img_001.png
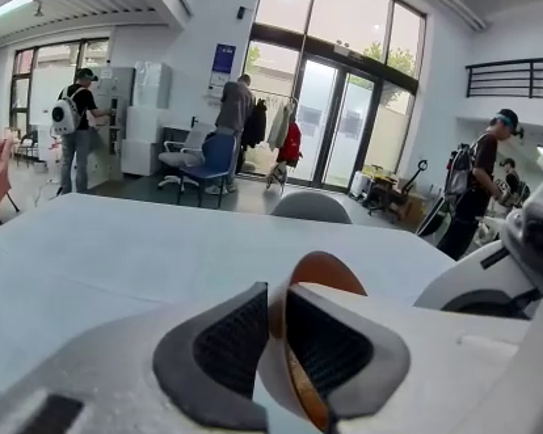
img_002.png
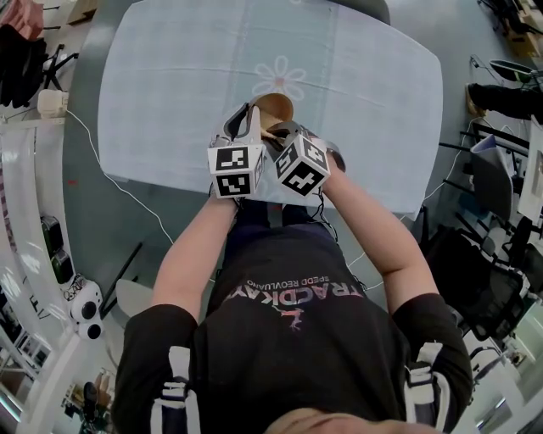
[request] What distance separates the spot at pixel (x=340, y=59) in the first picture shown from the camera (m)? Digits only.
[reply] 2.80
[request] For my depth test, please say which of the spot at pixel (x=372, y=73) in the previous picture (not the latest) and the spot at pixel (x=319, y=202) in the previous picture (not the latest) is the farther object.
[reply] spot at pixel (x=372, y=73) in the previous picture (not the latest)
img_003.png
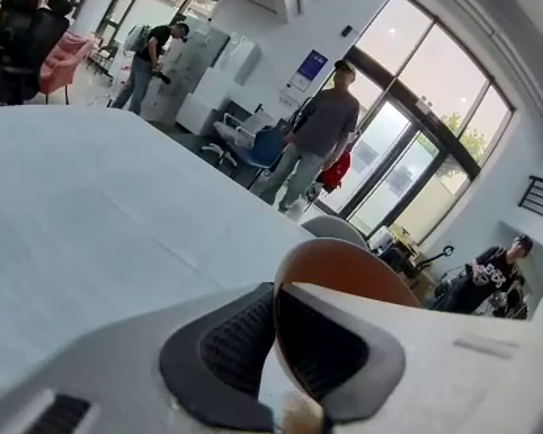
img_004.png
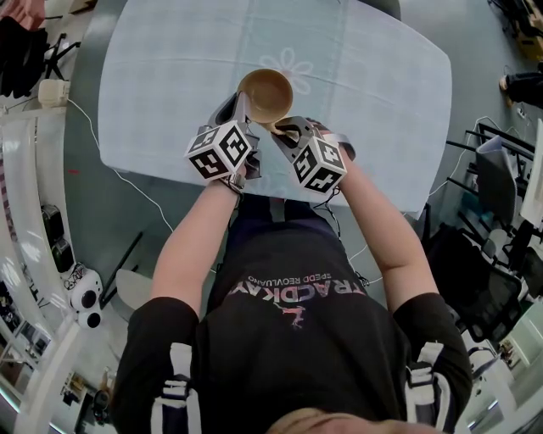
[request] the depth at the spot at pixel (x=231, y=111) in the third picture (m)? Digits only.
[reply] 2.77
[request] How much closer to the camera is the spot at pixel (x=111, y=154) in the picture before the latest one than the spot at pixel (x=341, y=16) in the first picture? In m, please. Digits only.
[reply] 2.17
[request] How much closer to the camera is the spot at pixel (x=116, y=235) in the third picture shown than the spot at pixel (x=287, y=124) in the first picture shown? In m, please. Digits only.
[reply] 2.53
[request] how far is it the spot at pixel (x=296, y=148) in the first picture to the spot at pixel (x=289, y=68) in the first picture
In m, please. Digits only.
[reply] 1.50
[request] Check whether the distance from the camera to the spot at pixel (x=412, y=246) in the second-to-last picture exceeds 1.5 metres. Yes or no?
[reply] Yes.
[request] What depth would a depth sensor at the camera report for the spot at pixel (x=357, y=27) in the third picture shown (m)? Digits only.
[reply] 2.17
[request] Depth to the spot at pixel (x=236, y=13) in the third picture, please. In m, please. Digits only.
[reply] 2.29
